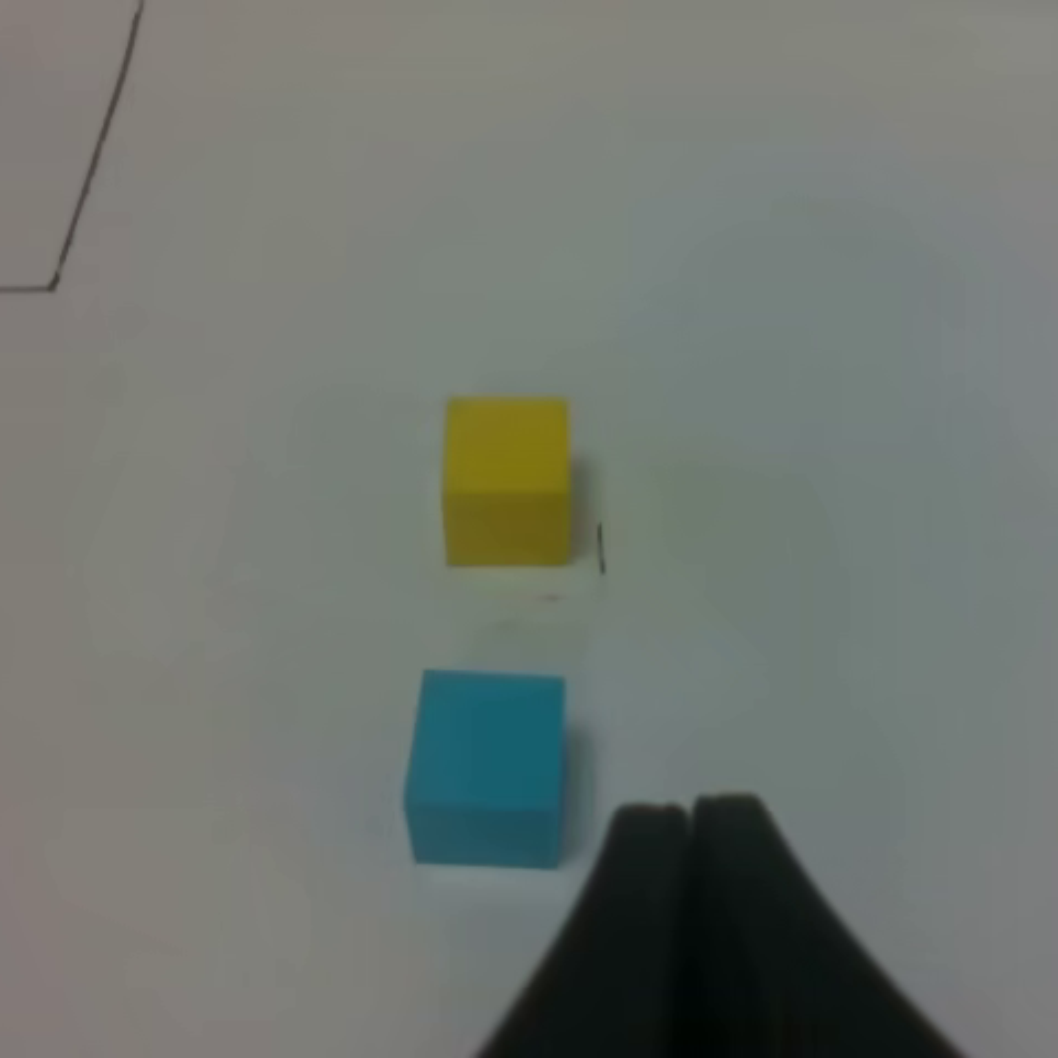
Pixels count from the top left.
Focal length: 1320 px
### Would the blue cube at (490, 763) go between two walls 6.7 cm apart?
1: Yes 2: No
1

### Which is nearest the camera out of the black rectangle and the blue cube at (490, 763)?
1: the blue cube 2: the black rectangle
1

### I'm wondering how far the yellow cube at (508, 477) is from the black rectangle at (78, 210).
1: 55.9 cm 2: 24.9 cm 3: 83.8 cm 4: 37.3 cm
2

